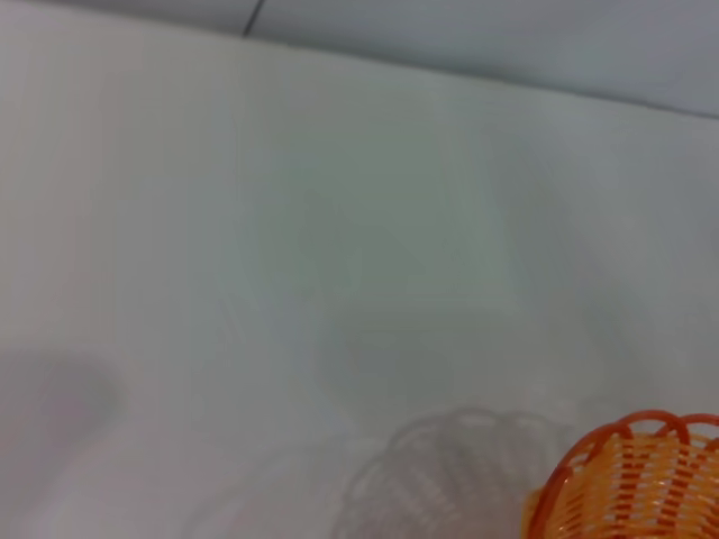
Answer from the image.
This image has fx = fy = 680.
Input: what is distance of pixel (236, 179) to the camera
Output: 350 millimetres
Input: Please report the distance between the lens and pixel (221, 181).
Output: 346 millimetres
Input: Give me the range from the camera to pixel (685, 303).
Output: 464 millimetres
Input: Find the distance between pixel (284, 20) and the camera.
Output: 399 millimetres
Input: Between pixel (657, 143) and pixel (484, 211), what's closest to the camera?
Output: pixel (484, 211)
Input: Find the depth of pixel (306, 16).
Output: 400 millimetres
